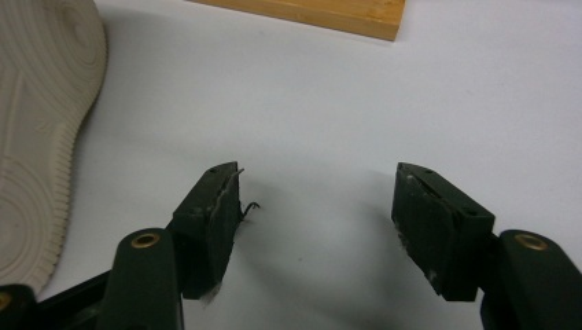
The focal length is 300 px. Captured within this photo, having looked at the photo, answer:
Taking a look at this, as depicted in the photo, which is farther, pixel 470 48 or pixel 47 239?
pixel 470 48

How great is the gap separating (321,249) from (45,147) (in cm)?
10.3

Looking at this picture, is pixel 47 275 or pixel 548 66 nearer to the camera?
pixel 47 275

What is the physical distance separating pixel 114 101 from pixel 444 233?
149 millimetres

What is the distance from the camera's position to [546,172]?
121mm

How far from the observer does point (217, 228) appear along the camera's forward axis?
0.072 metres

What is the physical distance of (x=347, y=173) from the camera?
0.122 m

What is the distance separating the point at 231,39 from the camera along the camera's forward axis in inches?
6.49

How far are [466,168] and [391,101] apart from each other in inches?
1.73

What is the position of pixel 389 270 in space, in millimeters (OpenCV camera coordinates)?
(34, 36, 103)

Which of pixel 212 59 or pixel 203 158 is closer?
pixel 203 158

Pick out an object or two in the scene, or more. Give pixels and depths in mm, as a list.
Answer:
- ribbed sole (37, 129): 100 mm

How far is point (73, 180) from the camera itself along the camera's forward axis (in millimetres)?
121

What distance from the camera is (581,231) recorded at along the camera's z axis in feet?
0.355

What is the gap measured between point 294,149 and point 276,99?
2.9 centimetres

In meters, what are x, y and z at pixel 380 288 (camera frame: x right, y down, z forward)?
(0.030, 0.041, 0.100)

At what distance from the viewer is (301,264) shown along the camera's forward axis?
4.09 inches

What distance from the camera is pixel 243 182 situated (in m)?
0.120
